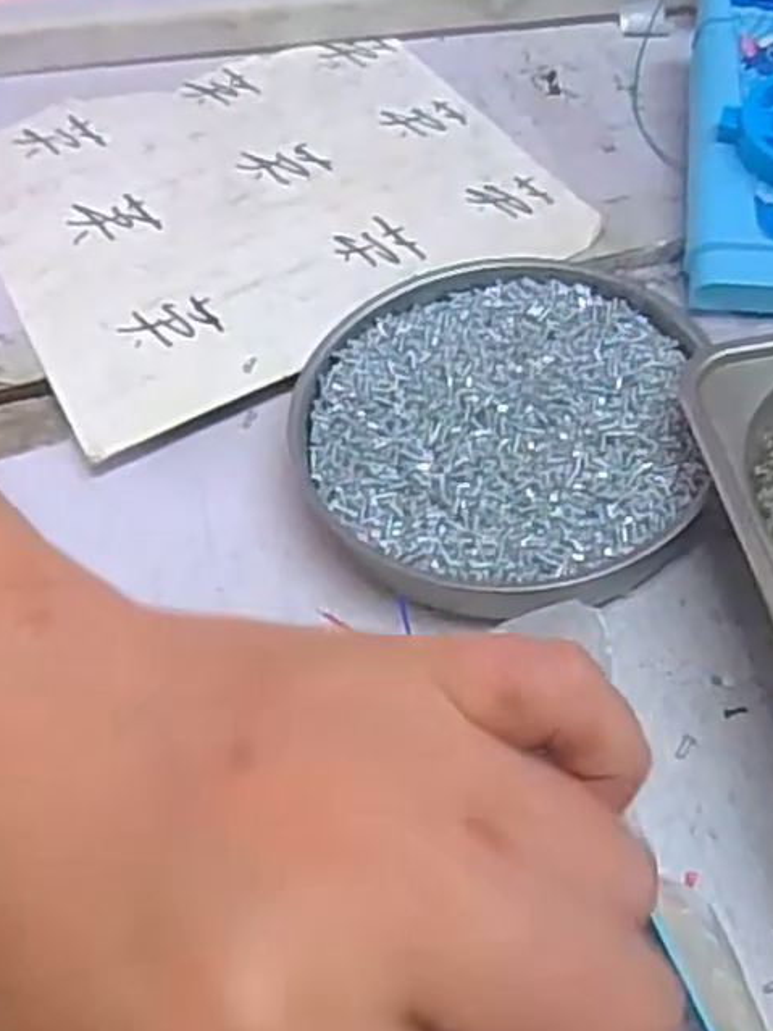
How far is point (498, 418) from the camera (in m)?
0.338
